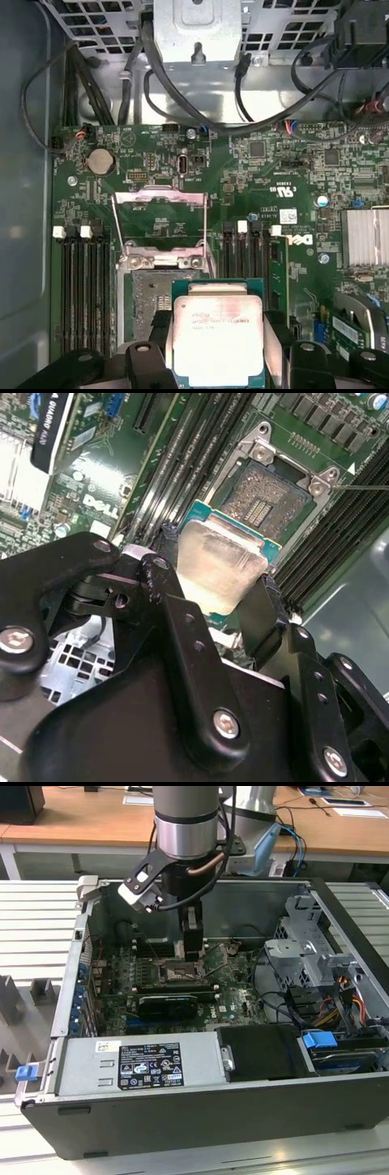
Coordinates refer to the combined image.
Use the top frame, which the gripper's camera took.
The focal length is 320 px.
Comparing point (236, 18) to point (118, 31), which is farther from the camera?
point (118, 31)

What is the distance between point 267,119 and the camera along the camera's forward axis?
0.245 m

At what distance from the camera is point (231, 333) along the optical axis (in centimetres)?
15.0

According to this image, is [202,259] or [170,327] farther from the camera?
[202,259]

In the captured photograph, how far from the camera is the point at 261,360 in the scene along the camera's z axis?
15.1 centimetres

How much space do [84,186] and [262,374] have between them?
183 mm

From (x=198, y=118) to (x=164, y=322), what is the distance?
13.6 cm

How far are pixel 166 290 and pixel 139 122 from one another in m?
0.140

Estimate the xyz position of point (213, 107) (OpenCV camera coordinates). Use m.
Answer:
(0.016, -0.073, 0.271)

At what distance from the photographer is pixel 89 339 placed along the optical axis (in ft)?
0.797

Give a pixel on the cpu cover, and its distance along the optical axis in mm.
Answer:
(159, 195), 252 mm

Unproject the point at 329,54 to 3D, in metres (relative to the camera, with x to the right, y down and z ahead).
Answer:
(0.086, -0.090, 0.204)

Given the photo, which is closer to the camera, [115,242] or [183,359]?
[183,359]

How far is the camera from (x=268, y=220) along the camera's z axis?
0.248 metres

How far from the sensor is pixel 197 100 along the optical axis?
0.893 ft

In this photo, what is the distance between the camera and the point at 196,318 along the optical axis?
0.500 ft

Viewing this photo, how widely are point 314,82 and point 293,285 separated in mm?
169

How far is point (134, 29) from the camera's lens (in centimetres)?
23.6
